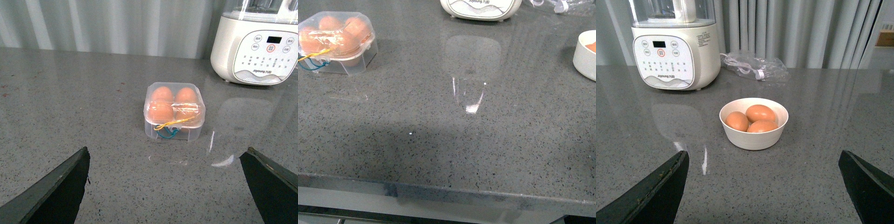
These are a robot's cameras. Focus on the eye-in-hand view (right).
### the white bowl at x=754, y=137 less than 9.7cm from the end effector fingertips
No

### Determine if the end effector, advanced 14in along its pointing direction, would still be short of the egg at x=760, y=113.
No

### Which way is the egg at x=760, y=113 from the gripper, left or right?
To bring the tool in line with the egg at x=760, y=113, nudge it right.

